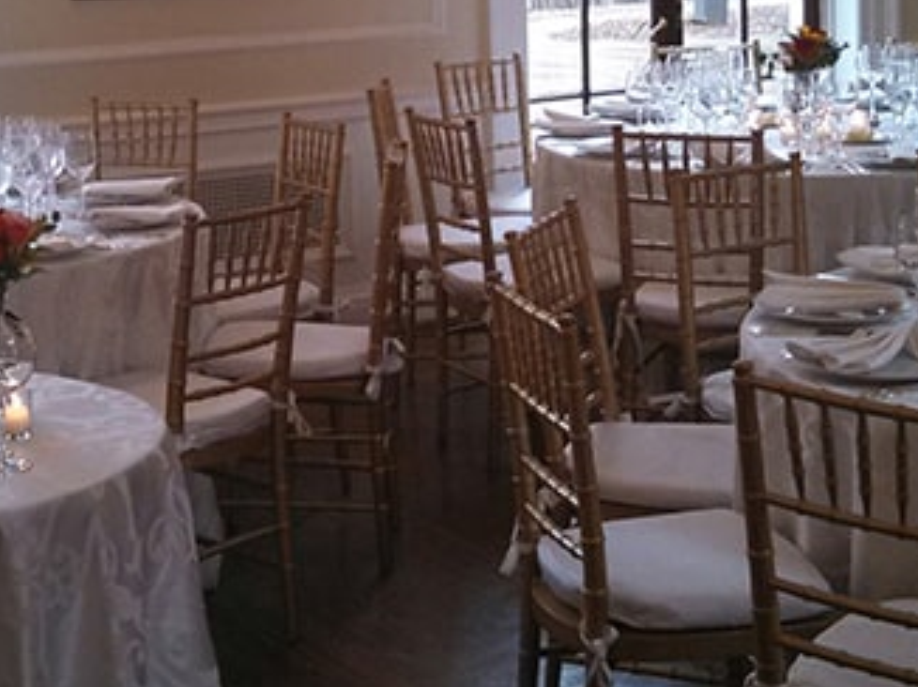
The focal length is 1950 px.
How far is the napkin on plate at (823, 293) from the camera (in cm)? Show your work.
Opposite edges: (761, 291), (908, 297)
True size ≈ 31.8 cm
Size in the image = √((908 − 761)² + (297 − 291)²) = 147 px
Distance from the camera = focal length × true size / size in the image = 1950 × 31.8 / 147 = 421.8 cm
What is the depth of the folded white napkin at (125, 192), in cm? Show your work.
Opposite edges: (81, 194), (181, 188)
True size ≈ 29.1 cm
Size in the image = √((181 − 81)² + (194 − 188)²) = 100 px
Distance from the camera = focal length × true size / size in the image = 1950 × 29.1 / 100 = 567.5 cm
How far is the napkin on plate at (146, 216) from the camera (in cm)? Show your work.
Opposite edges: (89, 221), (204, 212)
True size ≈ 32.0 cm
Size in the image = √((204 − 89)² + (221 − 212)²) = 115 px
Distance from the camera = focal length × true size / size in the image = 1950 × 32.0 / 115 = 542.6 cm
